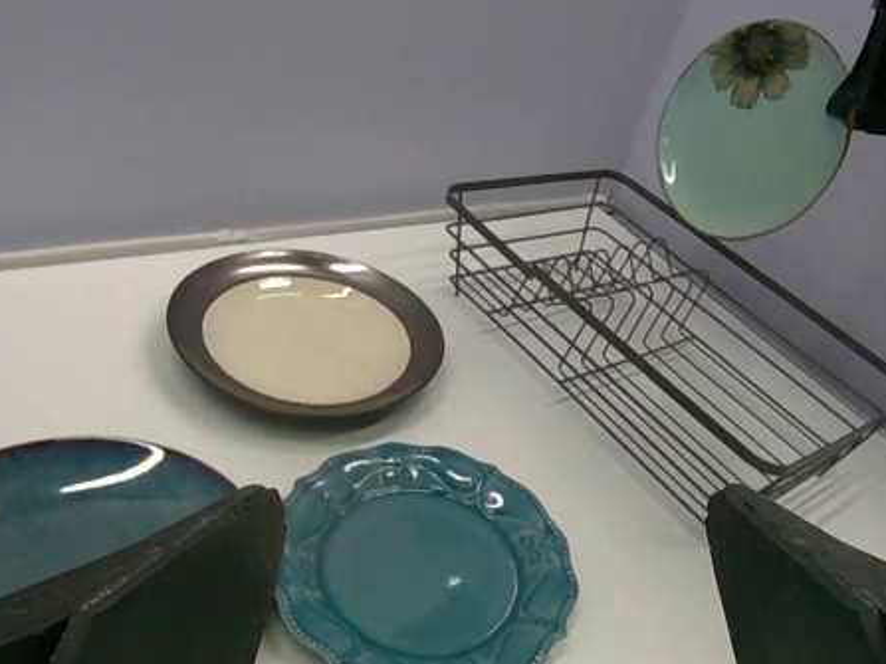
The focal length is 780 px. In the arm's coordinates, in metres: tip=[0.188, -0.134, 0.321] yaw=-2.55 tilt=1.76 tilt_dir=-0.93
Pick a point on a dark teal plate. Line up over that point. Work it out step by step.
Dark teal plate: at (429, 581)
Going straight down, the gripper lands: below the image
Offset right in the image: about 0.029 m
Offset up in the image: about 0.215 m
Image right, in the arm's axes = (cos(yaw), sin(yaw)) = (cos(-2.55), sin(-2.55)) = (-0.830, -0.558)
Image up, in the arm's axes = (-sin(yaw), cos(yaw)) = (0.558, -0.830)
Move = offset right * image right + offset up * image up = 0.029 * (-0.830, -0.558) + 0.215 * (0.558, -0.830) = (0.096, -0.195) m
Target = tip + move = (0.188, -0.134) + (0.096, -0.195) = (0.284, -0.329) m
Distance to move = sqrt(0.096^2 + (-0.195)^2) = 0.217 m
Lined up already (within 0.02 m)? 0.217 >= 0.02, so no
